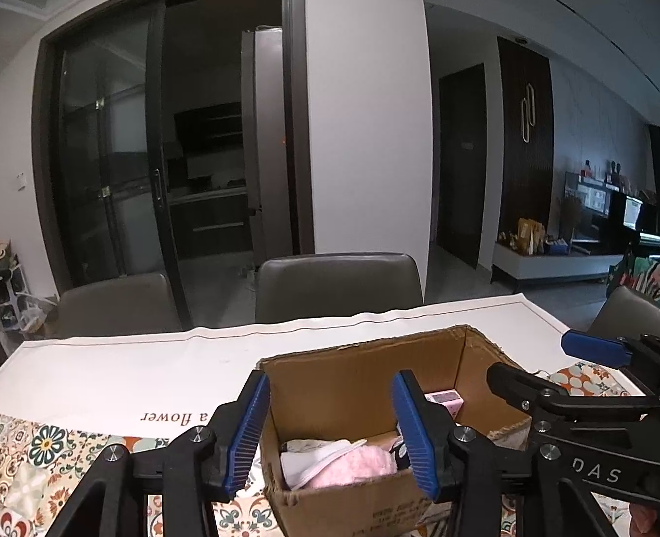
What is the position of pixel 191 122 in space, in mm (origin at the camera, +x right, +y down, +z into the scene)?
(-1564, -1710, 2929)

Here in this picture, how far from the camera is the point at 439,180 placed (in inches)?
135.36

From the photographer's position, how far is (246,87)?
1.358 metres

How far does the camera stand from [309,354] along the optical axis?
0.925 ft

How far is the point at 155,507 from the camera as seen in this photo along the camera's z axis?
0.225 meters

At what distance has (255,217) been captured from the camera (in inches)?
64.48

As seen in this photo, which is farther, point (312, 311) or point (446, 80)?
point (446, 80)

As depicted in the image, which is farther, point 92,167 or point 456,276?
point 456,276

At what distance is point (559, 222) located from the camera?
2.374m

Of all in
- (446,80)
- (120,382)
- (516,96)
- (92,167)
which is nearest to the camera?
(120,382)

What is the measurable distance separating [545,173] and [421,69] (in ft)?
6.263

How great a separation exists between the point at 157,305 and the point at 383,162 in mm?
1137

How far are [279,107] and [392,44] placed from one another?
643 millimetres

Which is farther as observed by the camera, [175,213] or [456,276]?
[175,213]

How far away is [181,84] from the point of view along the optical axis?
2692 millimetres

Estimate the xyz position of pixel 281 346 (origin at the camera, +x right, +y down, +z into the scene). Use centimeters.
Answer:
(-9.2, 14.5, 54.9)

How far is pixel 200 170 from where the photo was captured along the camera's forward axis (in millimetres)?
3209

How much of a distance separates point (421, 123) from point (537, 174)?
1773 mm

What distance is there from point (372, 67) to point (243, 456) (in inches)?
59.34

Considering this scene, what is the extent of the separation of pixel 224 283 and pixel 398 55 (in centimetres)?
228.9

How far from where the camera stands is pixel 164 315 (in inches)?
24.45

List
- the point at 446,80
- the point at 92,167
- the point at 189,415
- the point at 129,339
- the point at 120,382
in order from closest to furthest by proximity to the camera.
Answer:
the point at 189,415 < the point at 120,382 < the point at 129,339 < the point at 92,167 < the point at 446,80

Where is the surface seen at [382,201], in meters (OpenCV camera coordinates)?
(0.248, -0.323, 1.420)
